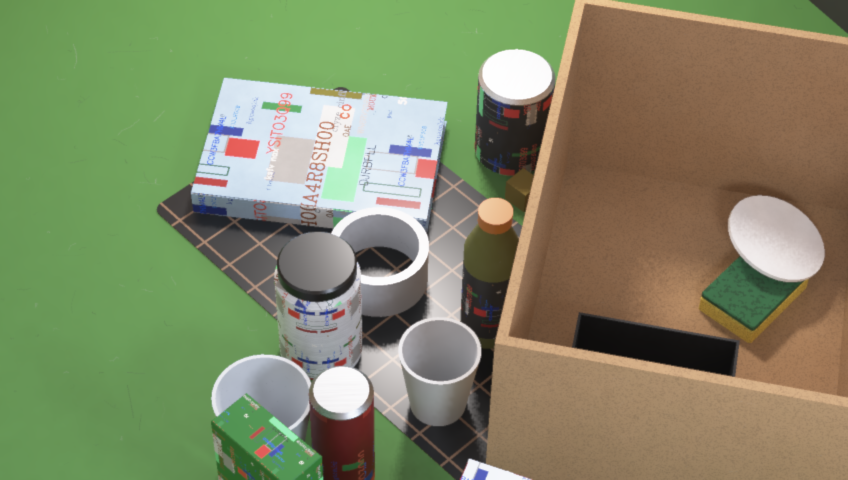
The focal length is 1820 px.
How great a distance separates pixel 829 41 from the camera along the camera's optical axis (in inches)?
63.82

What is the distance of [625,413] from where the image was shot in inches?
56.66

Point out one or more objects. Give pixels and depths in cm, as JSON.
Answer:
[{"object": "sponge", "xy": [747, 299], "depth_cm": 167.7}, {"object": "block", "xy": [519, 189], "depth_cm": 176.5}]

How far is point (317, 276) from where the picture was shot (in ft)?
5.109

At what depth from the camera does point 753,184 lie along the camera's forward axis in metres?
1.781

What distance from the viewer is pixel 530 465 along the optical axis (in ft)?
5.004

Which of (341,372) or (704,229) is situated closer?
(341,372)

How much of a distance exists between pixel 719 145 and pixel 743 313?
0.586 ft

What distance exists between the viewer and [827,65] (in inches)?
64.68

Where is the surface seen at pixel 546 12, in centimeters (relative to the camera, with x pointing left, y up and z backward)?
(-13.2, 24.4, -195.9)

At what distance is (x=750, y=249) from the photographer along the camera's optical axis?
5.532 feet

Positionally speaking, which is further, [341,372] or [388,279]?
[388,279]

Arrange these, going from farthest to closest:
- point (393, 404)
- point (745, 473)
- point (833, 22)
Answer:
point (833, 22) > point (393, 404) > point (745, 473)

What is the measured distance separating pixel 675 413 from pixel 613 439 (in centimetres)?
6.8

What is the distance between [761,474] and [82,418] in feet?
1.954

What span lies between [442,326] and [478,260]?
2.65 inches

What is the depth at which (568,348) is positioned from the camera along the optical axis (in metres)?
1.403

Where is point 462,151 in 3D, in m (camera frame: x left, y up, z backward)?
(-0.039, 0.089, -1.830)
